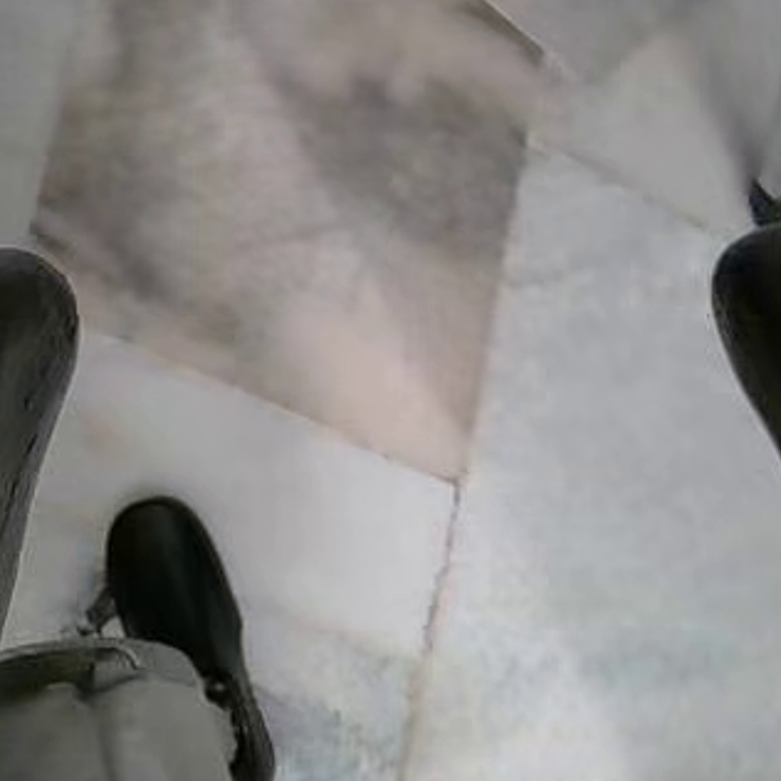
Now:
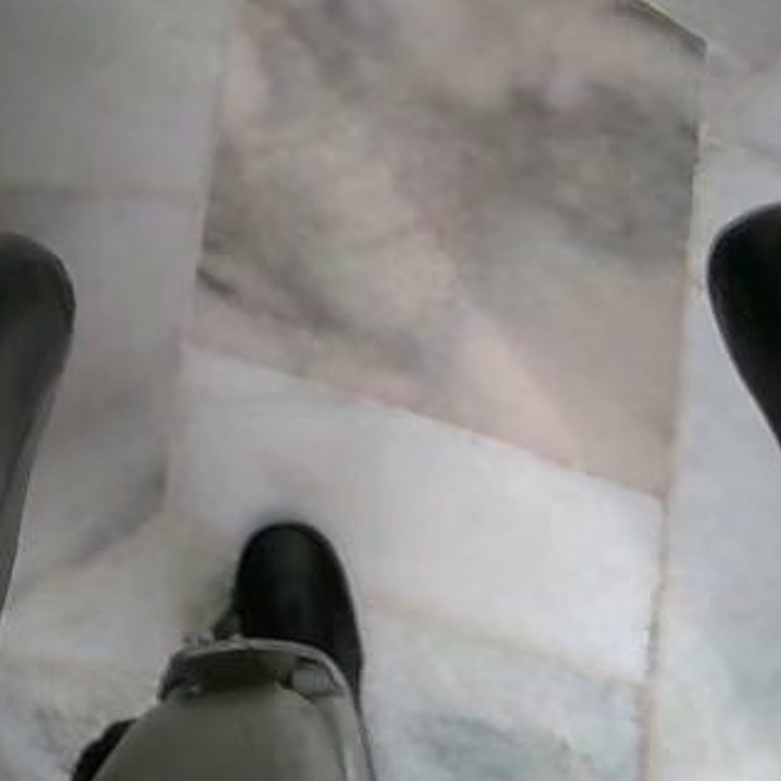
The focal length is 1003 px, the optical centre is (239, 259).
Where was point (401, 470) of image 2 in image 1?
[207, 438]
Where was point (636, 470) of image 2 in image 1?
[432, 457]
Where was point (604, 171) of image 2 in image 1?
[434, 166]
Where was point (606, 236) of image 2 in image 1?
[429, 228]
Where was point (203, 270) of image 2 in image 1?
[36, 226]
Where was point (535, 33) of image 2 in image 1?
[382, 26]
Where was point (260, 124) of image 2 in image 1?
[106, 89]
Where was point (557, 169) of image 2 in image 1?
[389, 160]
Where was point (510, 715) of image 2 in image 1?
[287, 682]
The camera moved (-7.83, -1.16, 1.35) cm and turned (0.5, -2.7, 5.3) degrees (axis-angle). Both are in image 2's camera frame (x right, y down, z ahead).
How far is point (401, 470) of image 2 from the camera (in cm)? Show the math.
Match in image 1: (207, 438)
Lens distortion: small
Corrected for the turn = (207, 438) rotated by (-0.5, 2.7, -5.3) degrees = (271, 447)
Disparity in x = 271 - 401 = -130 px
Pixels from centre = 271 - 239 = 32 px
Depth = (focal length * move right - pixels from centre * move ahead) / disparity = (1003 * (-7.83) - 32 * 1.35) / (-130) = (-7853.49 - 43.2) / (-130) = -7896.69 / (-130) = 60.7 cm
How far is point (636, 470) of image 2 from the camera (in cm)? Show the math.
Match in image 1: (432, 457)
Lens distortion: small
Corrected for the turn = (432, 457) rotated by (-0.5, 2.7, -5.3) degrees = (500, 447)
Disparity in x = 500 - 636 = -136 px
Pixels from centre = 500 - 239 = 261 px
Depth = (focal length * move right - pixels from centre * move ahead) / disparity = (1003 * (-7.83) - 261 * 1.35) / (-136) = (-7853.49 - 352.35) / (-136) = -8205.84 / (-136) = 60.3 cm
